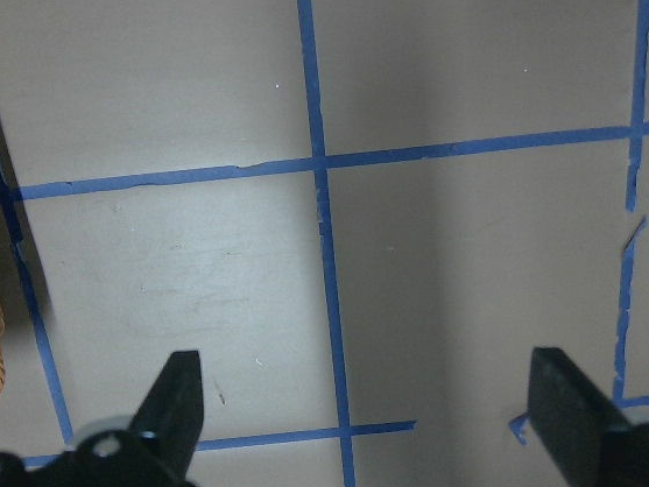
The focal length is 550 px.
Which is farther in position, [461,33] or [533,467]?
[533,467]

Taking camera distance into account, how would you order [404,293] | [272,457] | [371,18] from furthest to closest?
[272,457]
[404,293]
[371,18]

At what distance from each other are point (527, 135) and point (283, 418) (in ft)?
1.009

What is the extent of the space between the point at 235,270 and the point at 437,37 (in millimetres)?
231

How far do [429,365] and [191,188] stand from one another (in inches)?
9.61

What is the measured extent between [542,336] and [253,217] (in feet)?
0.850

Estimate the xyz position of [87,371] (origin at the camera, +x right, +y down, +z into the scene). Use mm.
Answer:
(-198, 107, 460)

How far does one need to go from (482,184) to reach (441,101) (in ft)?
0.235

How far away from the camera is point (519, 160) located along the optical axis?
41.2 centimetres

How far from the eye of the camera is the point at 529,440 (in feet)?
1.608

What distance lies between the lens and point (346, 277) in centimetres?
43.9

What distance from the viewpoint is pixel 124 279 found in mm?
435

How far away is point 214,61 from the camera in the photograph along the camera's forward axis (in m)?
0.385

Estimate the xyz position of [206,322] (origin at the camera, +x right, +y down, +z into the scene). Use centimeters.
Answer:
(-9.6, 6.4, 44.8)

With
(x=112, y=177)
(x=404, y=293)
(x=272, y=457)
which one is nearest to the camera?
(x=112, y=177)

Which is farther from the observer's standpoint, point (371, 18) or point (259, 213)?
point (259, 213)

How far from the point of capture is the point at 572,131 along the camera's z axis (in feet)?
1.330

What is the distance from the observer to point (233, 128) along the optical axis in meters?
0.400

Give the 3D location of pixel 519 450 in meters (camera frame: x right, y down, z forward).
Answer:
(0.174, 0.185, 0.493)

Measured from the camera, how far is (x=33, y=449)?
1.582 feet

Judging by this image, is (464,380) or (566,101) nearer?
(566,101)

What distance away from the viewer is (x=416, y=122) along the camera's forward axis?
0.402m

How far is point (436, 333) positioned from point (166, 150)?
10.25 inches
